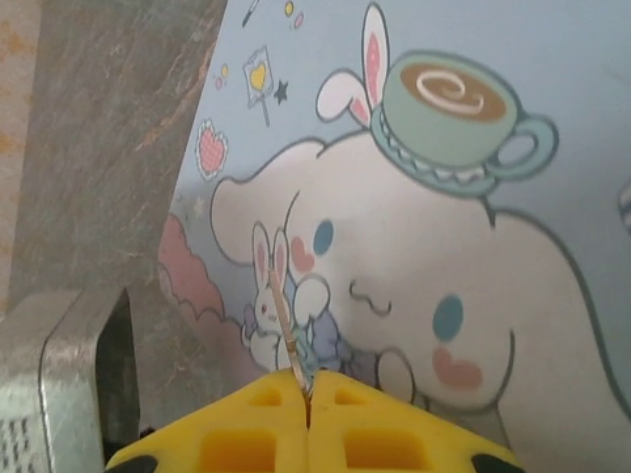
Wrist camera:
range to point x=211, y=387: 10.8 in.
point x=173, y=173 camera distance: 12.9 in.
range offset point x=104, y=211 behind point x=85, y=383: 12.7 in.
